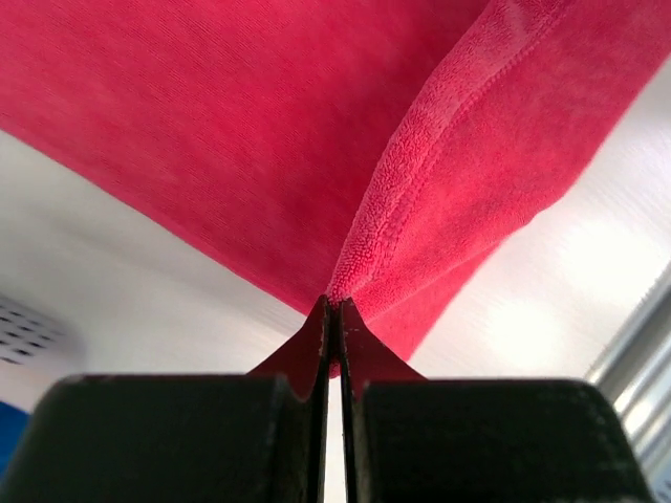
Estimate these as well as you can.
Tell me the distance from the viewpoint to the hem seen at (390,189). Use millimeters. 165 mm
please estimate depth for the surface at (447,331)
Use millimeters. 281 mm
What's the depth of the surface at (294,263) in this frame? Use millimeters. 249 mm
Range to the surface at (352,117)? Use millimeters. 234 mm
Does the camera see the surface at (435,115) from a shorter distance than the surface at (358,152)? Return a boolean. true
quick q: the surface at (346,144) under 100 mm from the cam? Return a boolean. false
